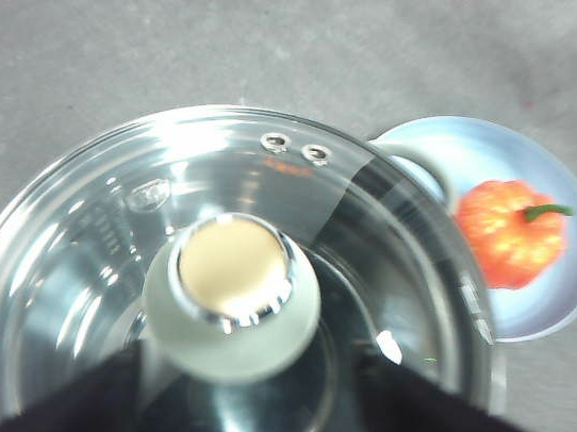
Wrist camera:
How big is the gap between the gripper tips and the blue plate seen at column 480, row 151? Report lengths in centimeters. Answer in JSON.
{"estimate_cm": 39.6}
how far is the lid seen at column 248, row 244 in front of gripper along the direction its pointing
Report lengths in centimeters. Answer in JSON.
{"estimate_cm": 4.9}
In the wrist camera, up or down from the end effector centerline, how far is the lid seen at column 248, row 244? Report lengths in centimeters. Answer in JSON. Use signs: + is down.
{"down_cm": -1.5}
